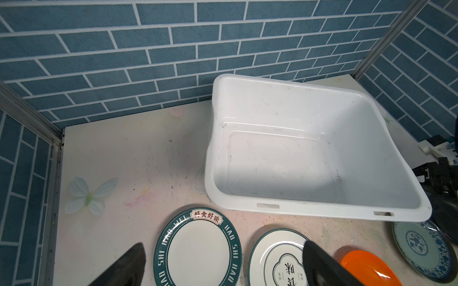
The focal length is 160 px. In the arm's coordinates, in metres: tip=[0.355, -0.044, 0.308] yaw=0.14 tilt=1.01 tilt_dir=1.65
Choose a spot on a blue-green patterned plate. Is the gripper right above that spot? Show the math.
Blue-green patterned plate: pixel (198, 252)
Going straight down, the gripper lands at: (206, 257)
Offset right in the image ≈ -0.018 m
Offset up in the image ≈ 0.008 m
Image right, in the arm's axes = (cos(yaw), sin(yaw)) = (cos(0.14), sin(0.14)) = (0.990, 0.140)
Image up, in the arm's axes = (-sin(yaw), cos(yaw)) = (-0.140, 0.990)
Move = offset right × image right + offset up × image up = -0.018 × (0.990, 0.140) + 0.008 × (-0.140, 0.990) = (-0.019, 0.005) m
Goal = tip + move = (0.355, -0.044) + (-0.019, 0.005) = (0.336, -0.039) m
Distance to move = √((-0.019)² + 0.005²) = 0.01965 m
Lined up (within 0.02 m)? 0.01965 < 0.02, so yes
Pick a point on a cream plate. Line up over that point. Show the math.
Cream plate: pixel (275, 266)
Going straight down, the gripper lands at: (206, 257)
Offset right in the image ≈ 0.152 m
Offset up in the image ≈ -0.017 m
Image right, in the arm's axes = (cos(yaw), sin(yaw)) = (cos(0.14), sin(0.14)) = (0.990, 0.140)
Image up, in the arm's axes = (-sin(yaw), cos(yaw)) = (-0.140, 0.990)
Move = offset right × image right + offset up × image up = 0.152 × (0.990, 0.140) + (-0.017) × (-0.140, 0.990) = (0.153, 0.004) m
Goal = tip + move = (0.355, -0.044) + (0.153, 0.004) = (0.508, -0.040) m
Distance to move = √(0.153² + 0.004²) = 0.153 m
Lined up before the move (within 0.02 m)? 0.153 ≥ 0.02, so no
